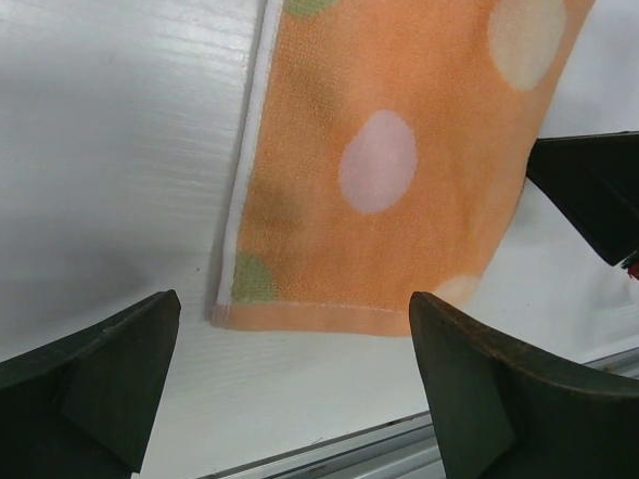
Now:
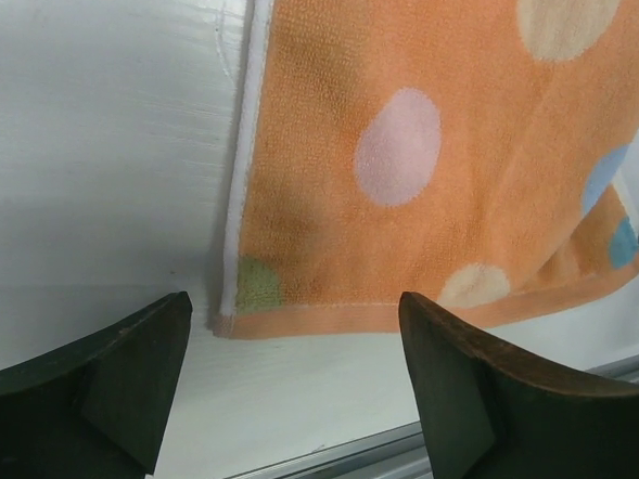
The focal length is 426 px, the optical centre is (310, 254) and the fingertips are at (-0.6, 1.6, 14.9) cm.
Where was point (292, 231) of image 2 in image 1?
[283, 230]
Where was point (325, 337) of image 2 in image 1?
[316, 335]
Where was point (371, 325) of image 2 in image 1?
[359, 327]
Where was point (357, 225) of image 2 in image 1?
[341, 229]
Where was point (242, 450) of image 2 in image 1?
[245, 441]
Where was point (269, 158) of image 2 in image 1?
[267, 165]
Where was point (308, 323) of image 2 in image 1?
[299, 319]
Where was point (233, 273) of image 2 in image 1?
[231, 266]
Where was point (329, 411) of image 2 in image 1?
[325, 406]
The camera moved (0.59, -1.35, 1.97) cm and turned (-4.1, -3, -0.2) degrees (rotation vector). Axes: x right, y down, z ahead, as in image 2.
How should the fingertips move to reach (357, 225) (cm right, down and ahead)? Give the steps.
In image 1: (341, 229)
Lens distortion: small
Corrected for the turn = (341, 229) rotated by (4.1, 3, 0.2) degrees = (364, 198)
Disparity in y = 198 − 225 = -27 px
Pixels from centre = 198 − 254 = -56 px
Depth = (focal length × move down − pixels from centre × move ahead) / disparity = (426 × (-1.35) − (-56) × 1.97) / (-27) = (-575.1 − (-110.32)) / (-27) = -464.78 / (-27) = 17.2 cm
Right of the camera = (x − centre x) × depth / focal length = (357 − 310) × 17.2 / 426 = 1.9 cm
Down from the camera = (y − centre y) × depth / focal length = (225 − 254) × 17.2 / 426 = -1.2 cm
From the fingertips = (right, down, depth) − fingertips = (1.9, -1.2, 17.2) − (-0.6, 1.6, 14.9) = (2.5, -2.8, 2.3) cm
If I closed now, would that point be between the fingertips? no
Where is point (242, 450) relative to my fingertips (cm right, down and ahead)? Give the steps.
In image 1: (245, 441)
Lens distortion: small
Corrected for the turn = (245, 441) rotated by (4.1, 3, 0.2) degrees = (269, 404)
Disparity in y = 404 − 450 = -46 px
Pixels from centre = 404 − 254 = 150 px
Depth = (focal length × move down − pixels from centre × move ahead) / disparity = (426 × (-1.35) − 150 × 1.97) / (-46) = (-575.1 − 295.5) / (-46) = -870.6 / (-46) = 18.9 cm
Right of the camera = (x − centre x) × depth / focal length = (242 − 310) × 18.9 / 426 = -3.0 cm
Down from the camera = (y − centre y) × depth / focal length = (450 − 254) × 18.9 / 426 = 8.7 cm
From the fingertips = (right, down, depth) − fingertips = (-3.0, 8.7, 18.9) − (-0.6, 1.6, 14.9) = (-2.4, 7.1, 4.0) cm
If I closed now, would that point be between the fingertips? no
